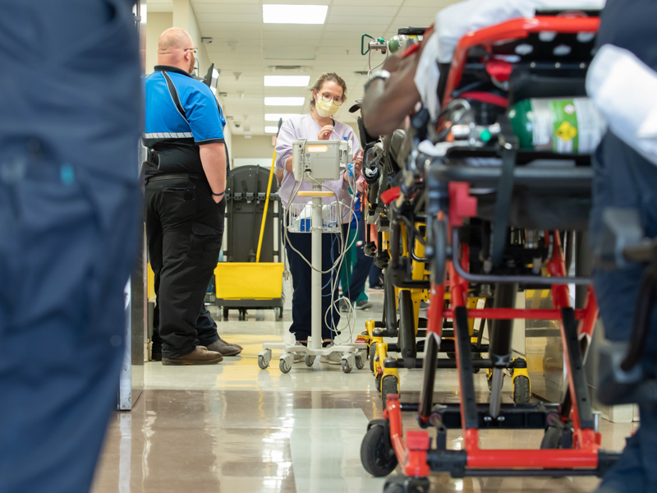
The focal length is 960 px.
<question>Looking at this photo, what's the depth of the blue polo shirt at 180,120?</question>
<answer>499.5 centimeters</answer>
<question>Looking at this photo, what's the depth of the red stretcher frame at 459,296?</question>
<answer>329.5 centimeters</answer>
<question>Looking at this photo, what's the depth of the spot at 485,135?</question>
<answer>294.1 centimeters</answer>
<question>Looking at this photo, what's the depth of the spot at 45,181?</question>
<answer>245.7 centimeters</answer>
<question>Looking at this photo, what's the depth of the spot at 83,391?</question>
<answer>251.0 centimeters</answer>
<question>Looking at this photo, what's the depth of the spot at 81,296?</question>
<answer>249.1 centimeters</answer>
